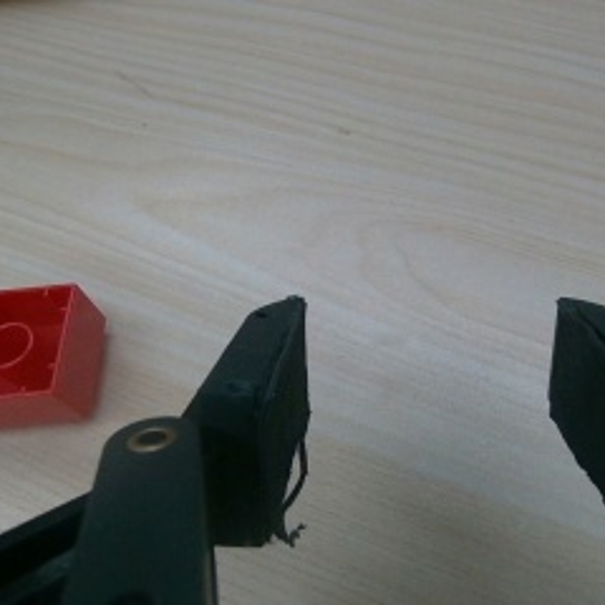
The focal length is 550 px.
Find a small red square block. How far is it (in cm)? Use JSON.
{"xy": [13, 376], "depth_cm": 13.5}
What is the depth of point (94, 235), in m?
0.181
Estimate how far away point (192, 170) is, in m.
0.196
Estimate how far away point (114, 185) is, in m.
0.193
